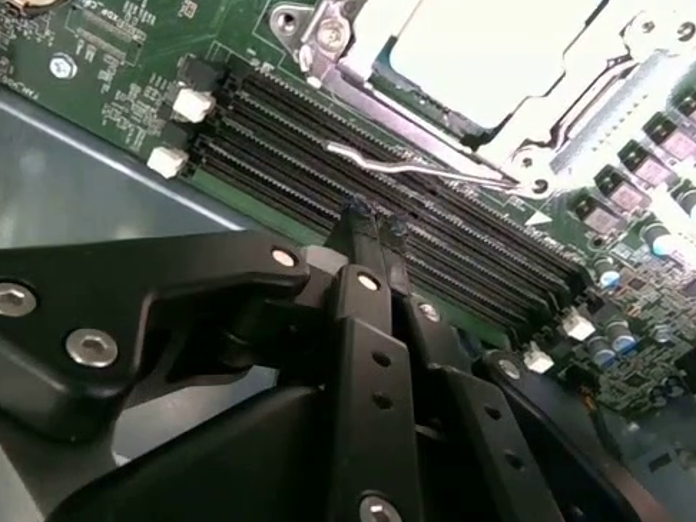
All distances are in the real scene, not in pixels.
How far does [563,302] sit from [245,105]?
12.8cm

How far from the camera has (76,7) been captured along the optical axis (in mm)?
159

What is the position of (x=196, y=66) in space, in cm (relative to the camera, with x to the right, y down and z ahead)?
(-4.0, -5.2, 15.2)

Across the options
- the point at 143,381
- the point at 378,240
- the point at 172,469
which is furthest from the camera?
the point at 378,240

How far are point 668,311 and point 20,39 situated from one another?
0.24 m

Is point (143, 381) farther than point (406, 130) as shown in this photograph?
No

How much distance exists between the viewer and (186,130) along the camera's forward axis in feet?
0.53

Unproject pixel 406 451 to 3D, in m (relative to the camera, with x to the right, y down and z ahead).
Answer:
(0.008, 0.025, 0.074)

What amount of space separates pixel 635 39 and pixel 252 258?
0.12 meters

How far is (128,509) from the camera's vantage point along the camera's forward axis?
56mm

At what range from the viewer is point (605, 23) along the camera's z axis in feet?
0.51

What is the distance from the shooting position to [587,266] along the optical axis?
20.5 centimetres

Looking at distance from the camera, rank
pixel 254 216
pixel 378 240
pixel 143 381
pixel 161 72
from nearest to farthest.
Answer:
pixel 143 381
pixel 378 240
pixel 161 72
pixel 254 216

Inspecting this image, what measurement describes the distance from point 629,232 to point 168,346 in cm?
16.3

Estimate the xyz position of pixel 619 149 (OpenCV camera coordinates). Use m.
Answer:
(0.083, -0.034, 0.179)

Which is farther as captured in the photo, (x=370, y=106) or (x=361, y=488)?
(x=370, y=106)

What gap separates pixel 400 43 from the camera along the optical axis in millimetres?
156

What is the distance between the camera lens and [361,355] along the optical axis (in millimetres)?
89

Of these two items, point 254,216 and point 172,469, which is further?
point 254,216

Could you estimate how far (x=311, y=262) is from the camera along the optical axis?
4.92 inches

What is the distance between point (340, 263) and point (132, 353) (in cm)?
6.6

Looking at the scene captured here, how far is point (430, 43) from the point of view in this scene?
15.6 cm

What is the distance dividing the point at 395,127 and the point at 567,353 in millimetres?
119
